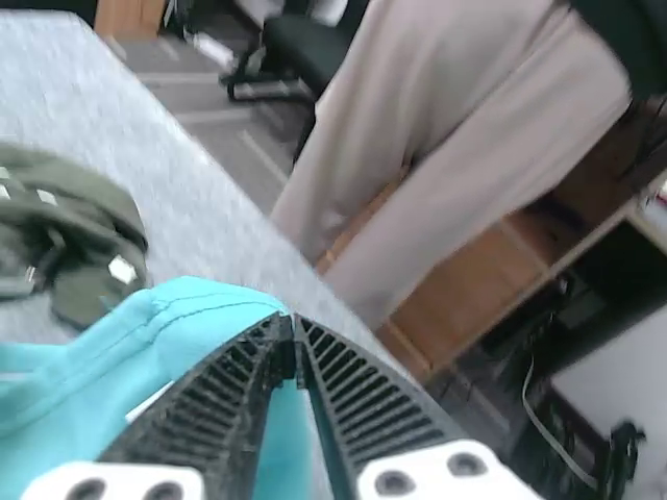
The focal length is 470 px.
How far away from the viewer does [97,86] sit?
43.4 centimetres

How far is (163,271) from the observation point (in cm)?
34.0

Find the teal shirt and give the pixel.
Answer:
(73, 376)

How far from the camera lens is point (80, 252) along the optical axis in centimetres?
30.9

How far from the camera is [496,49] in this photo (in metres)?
0.496

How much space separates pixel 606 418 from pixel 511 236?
0.686m

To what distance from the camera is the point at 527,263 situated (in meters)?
0.744

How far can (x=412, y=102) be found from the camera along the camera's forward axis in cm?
56.6

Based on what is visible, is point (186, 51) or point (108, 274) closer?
point (108, 274)

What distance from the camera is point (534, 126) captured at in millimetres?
521

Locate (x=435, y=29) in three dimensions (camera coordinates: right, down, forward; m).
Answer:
(0.117, -0.231, 0.514)

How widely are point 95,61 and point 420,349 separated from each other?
76.4 cm

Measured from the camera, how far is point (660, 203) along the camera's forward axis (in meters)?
0.785

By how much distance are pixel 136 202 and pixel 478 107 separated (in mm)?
387

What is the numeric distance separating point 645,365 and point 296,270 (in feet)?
3.235

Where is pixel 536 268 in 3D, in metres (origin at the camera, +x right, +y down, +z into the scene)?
(0.326, 0.039, 0.738)

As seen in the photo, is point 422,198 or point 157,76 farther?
point 157,76

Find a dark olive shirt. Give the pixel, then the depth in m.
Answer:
(63, 261), 0.305 m
